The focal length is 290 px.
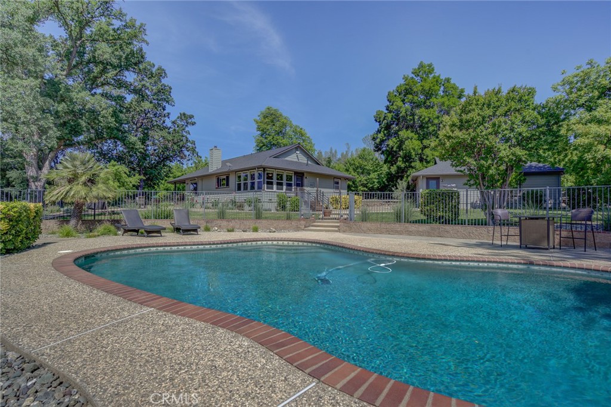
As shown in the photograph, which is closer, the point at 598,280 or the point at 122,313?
the point at 122,313

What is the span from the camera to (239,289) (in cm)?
546

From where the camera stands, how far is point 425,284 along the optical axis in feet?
18.9

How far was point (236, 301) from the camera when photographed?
15.8 feet

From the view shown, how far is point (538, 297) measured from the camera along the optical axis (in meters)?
4.96

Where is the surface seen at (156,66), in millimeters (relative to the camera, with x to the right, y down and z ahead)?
(-18270, -16775, 35312)

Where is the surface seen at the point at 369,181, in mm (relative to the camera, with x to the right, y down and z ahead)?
(8645, -2976, 38938)

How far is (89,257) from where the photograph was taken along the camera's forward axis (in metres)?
7.75

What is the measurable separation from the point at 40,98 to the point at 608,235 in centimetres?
2730

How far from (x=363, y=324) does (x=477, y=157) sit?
12142 millimetres

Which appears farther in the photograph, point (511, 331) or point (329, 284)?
point (329, 284)

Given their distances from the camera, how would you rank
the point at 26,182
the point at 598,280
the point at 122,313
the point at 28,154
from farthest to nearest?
the point at 26,182 > the point at 28,154 > the point at 598,280 > the point at 122,313

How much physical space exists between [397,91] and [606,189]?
30.9 m

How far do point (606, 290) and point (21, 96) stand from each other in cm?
2475

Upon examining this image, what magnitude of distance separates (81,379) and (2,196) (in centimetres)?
1530

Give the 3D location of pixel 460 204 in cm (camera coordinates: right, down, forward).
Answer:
(664, 5, 1239)

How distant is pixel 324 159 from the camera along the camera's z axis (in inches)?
2489

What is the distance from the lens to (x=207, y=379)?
83.9 inches

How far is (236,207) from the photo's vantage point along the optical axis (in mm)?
16859

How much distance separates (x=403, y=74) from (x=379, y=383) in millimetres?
40161

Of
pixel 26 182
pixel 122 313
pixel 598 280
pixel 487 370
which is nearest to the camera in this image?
pixel 487 370

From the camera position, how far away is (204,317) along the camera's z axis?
3.38m

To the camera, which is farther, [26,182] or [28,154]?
[26,182]
